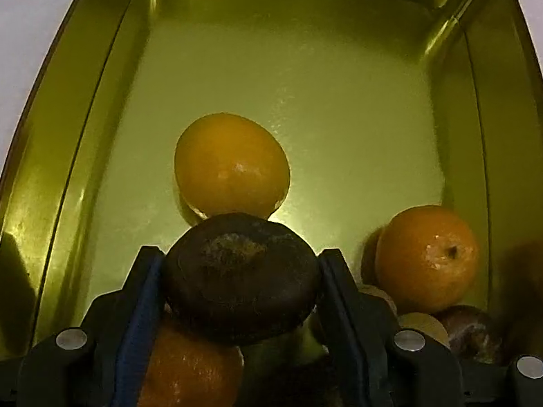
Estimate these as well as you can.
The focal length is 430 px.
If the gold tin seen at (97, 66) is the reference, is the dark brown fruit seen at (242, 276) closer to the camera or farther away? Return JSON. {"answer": "closer"}
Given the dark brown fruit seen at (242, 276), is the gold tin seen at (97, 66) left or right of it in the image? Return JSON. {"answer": "left"}
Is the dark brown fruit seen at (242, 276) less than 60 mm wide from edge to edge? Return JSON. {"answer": true}
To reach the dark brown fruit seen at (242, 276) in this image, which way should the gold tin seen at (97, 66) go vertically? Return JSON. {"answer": "down"}
